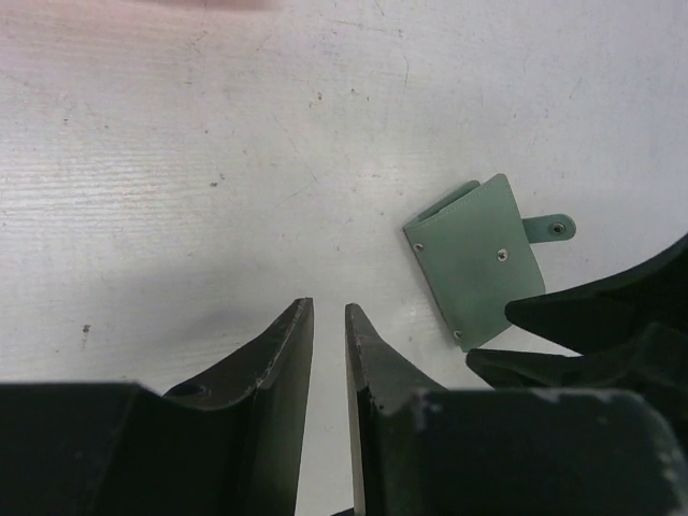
tool tip to the card holder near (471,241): 168 millimeters.
